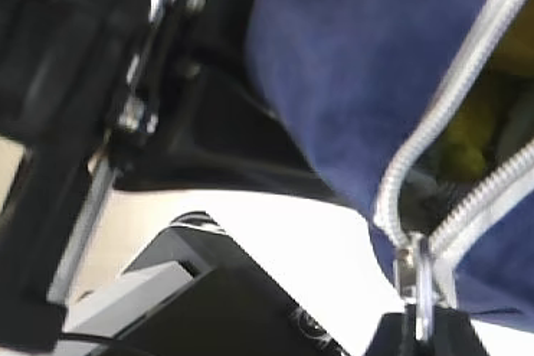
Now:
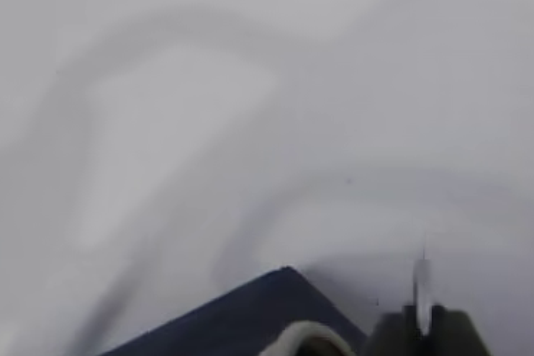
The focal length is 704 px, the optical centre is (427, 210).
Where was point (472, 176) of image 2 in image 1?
out of view
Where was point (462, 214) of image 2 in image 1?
out of view
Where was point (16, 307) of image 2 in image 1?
out of view
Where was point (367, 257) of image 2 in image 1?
out of view
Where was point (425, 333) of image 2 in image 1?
on the gripper
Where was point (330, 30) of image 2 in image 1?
out of view
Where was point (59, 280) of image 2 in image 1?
out of view
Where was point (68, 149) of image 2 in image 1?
out of view
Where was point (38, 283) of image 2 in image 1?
out of view
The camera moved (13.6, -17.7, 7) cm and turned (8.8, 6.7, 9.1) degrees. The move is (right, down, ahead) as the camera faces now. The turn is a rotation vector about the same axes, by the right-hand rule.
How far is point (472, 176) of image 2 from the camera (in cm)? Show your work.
Same point in image 1: out of view, so can't triangulate
Estimated depth: about 30.4 cm
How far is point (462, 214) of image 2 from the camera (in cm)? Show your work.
Same point in image 1: out of view, so can't triangulate
Estimated depth: about 30.2 cm
